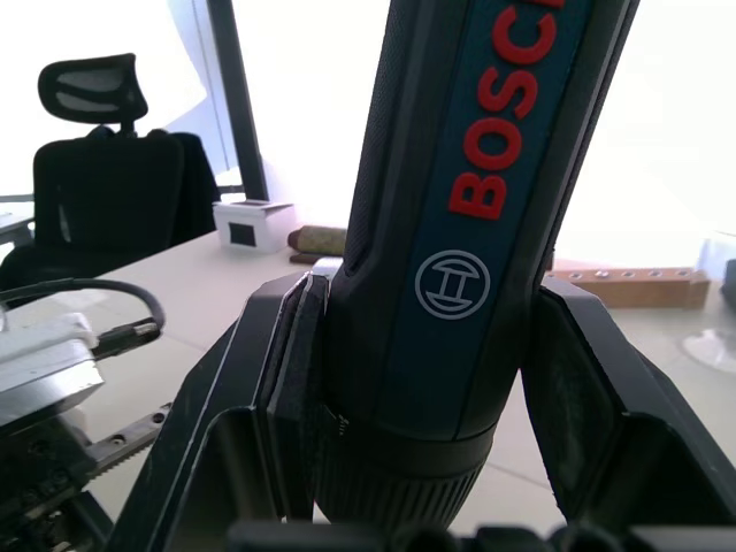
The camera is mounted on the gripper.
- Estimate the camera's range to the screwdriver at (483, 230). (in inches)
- Around 2.6 inches
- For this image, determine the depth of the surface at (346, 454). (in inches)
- Around 3.4 inches
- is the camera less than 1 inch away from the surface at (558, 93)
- No
